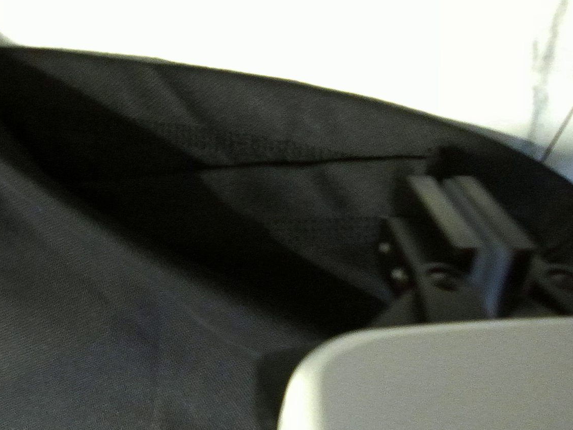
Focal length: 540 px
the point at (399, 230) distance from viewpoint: 0.140 meters
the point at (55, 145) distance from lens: 0.170 meters
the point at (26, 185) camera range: 0.156 meters
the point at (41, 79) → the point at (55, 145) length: 0.021 meters
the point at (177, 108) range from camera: 0.165 meters
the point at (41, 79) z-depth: 0.164 meters
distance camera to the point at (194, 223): 0.172 meters
